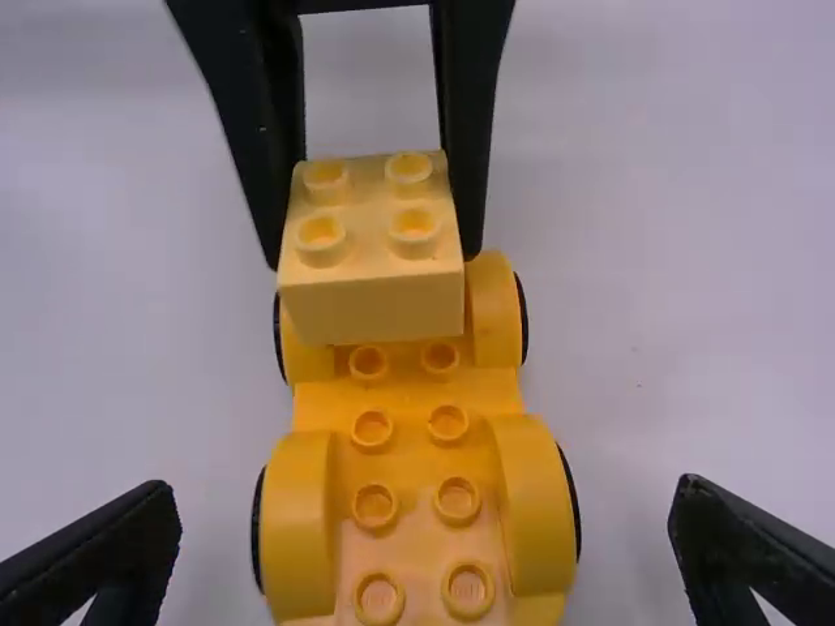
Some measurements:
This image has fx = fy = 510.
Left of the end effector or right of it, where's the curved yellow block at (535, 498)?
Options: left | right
right
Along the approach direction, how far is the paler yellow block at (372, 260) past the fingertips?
1.7 centimetres
